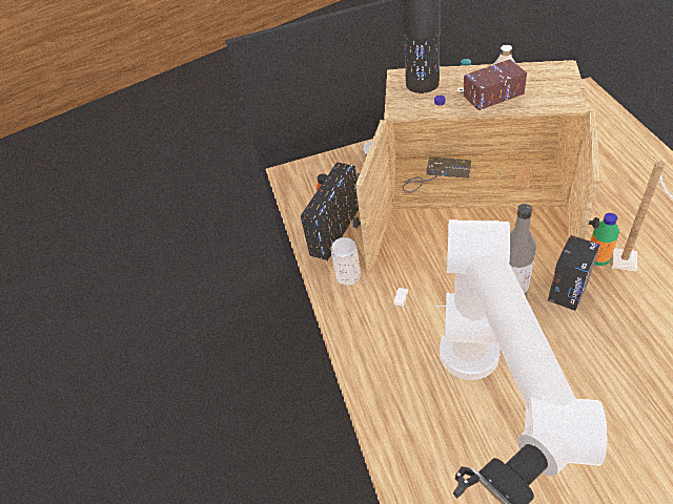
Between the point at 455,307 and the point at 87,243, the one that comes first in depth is the point at 455,307.
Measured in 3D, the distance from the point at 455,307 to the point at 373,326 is 1 ft.
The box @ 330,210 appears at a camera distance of 5 ft.
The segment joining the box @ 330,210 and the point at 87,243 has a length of 5 ft.
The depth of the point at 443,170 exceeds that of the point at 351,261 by 1 ft.
